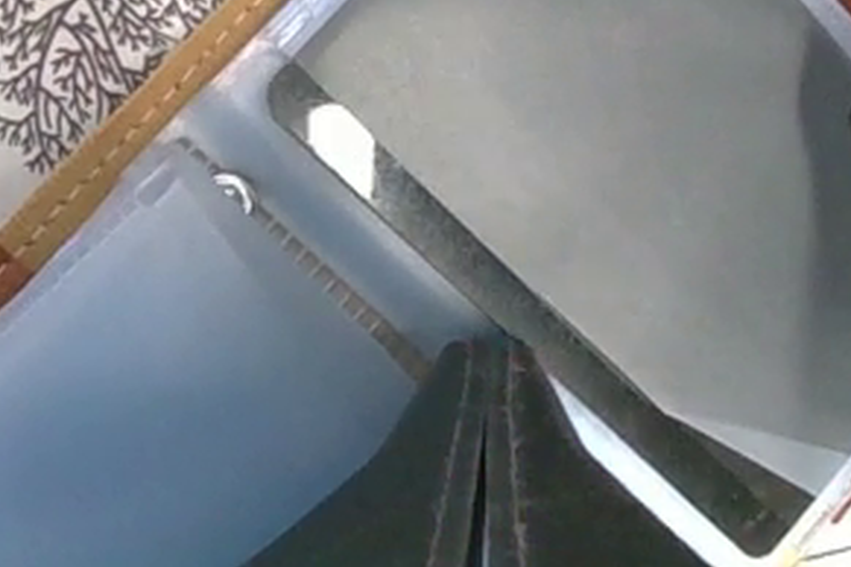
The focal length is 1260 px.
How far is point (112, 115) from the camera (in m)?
0.139
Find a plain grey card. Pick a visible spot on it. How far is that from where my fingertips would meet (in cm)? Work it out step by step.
Where the fingertips would meet: at (491, 370), depth ~ 14.9 cm
Plain grey card: at (577, 54), depth ~ 15.3 cm
Ahead = object depth - fingertip depth = 15.3 - 14.9 = 0.4 cm
Right of the fingertips ~ 1.0 cm
Down from the fingertips ~ -3.8 cm
Total distance = sqrt(ahead**2 + right**2 + down**2) = sqrt(0.4**2 + 1.0**2 + (-3.8)**2) = 3.9 cm
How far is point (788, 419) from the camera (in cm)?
16.2
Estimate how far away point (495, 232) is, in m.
0.149
